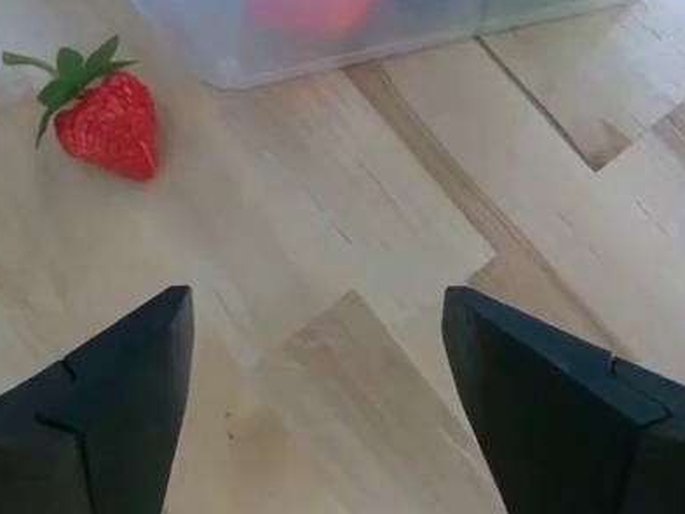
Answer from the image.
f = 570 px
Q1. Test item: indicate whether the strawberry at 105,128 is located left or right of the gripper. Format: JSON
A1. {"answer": "left"}

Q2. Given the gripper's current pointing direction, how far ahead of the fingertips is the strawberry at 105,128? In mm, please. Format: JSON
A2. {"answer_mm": 71}

